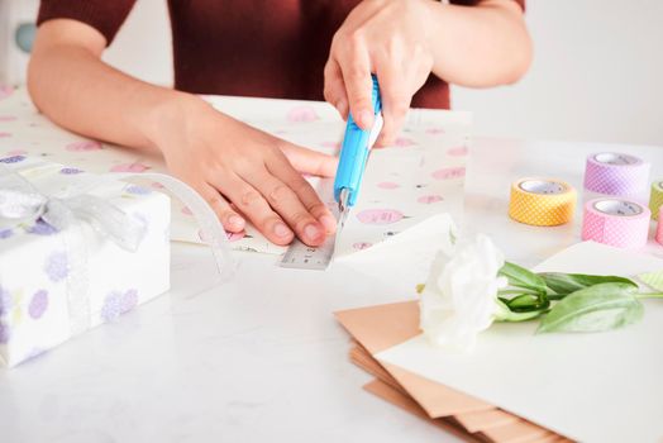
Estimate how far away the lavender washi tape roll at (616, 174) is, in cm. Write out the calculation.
Opposite edges: (584, 173), (649, 173)
Real size ~ 6.8 cm
Size in the image = 649 - 584 = 65 px
Focal length ~ 840 px
Depth = focal length * real size / size in the image = 840 * 6.8 / 65 = 87.9 cm
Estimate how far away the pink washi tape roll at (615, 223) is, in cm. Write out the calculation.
Opposite edges: (581, 223), (649, 223)
Real size ~ 6.0 cm
Size in the image = 649 - 581 = 68 px
Depth = focal length * real size / size in the image = 840 * 6.0 / 68 = 74.1 cm
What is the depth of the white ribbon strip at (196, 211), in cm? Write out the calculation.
Opposite edges: (117, 172), (230, 273)
Real size ~ 12.4 cm
Size in the image = sqrt((230 - 117)**2 + (273 - 172)**2) = 152 px
Depth = focal length * real size / size in the image = 840 * 12.4 / 152 = 68.5 cm
